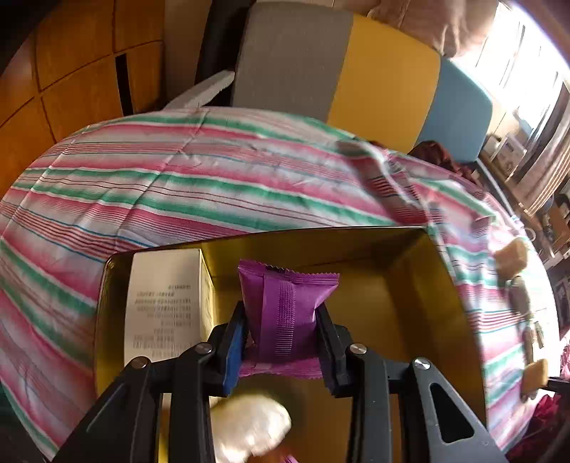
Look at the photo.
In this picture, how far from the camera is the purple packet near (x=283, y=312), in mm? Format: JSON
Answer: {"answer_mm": 100}
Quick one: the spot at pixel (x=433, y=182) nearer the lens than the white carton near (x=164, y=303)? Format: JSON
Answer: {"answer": false}
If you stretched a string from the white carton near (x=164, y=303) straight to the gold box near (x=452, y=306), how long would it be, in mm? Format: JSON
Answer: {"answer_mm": 220}
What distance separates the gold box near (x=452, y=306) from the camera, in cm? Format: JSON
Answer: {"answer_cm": 14.3}
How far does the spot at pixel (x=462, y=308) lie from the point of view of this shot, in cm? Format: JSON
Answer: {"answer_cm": 13.2}
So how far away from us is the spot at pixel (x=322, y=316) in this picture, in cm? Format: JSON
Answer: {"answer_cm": 10.0}
